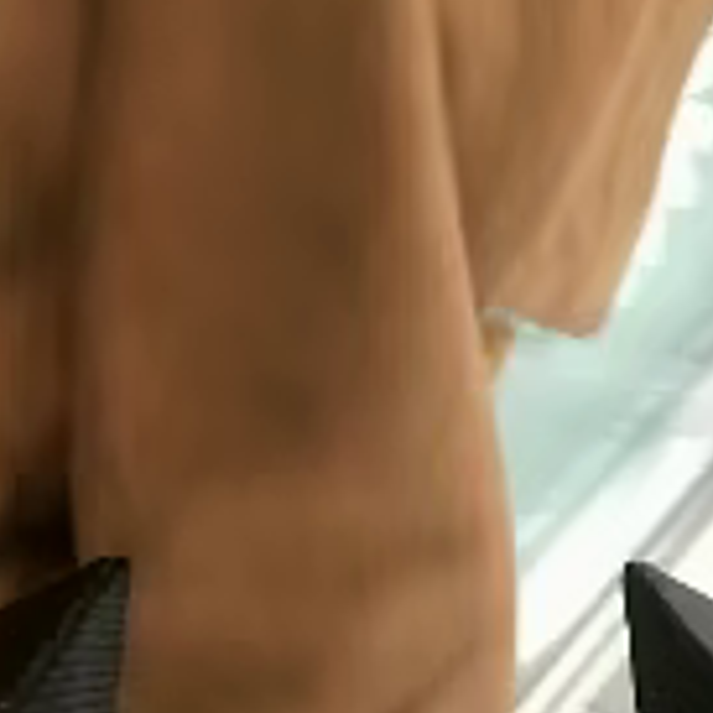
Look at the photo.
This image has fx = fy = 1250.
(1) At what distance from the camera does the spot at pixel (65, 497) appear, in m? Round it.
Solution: The spot at pixel (65, 497) sits about 0.21 m away.
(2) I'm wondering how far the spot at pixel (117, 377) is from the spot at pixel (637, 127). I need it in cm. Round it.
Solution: Around 17 cm.
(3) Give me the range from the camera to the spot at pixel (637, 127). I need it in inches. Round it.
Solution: About 13 in from the camera.
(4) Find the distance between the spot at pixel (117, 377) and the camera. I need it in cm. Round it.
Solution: Maybe 21 cm.
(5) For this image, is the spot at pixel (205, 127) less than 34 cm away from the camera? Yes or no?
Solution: yes
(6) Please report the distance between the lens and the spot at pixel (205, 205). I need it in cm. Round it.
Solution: Roughly 21 cm.
